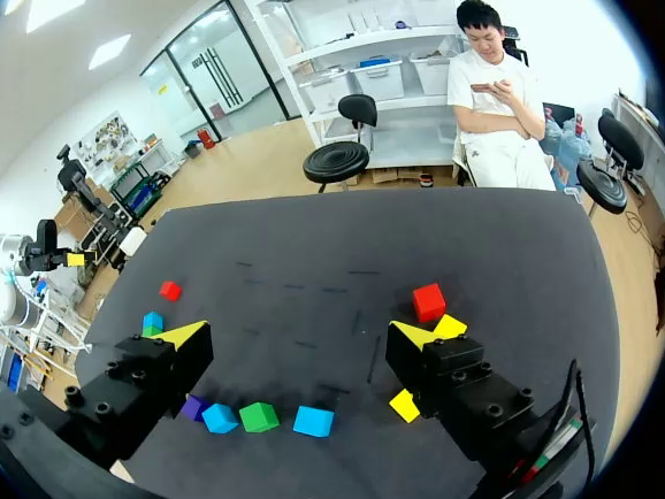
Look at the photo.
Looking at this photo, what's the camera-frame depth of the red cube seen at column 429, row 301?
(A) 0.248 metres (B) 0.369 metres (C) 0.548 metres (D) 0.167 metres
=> A
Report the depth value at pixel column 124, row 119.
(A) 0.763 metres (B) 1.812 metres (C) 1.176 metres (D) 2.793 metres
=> D
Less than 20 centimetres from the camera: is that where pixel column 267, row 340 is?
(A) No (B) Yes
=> A
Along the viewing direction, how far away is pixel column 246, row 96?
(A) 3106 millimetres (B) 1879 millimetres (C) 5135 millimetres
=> A
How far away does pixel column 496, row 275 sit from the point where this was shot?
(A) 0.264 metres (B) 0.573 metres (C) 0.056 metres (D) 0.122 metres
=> A
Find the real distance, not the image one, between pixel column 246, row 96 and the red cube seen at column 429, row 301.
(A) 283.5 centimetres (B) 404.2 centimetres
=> B
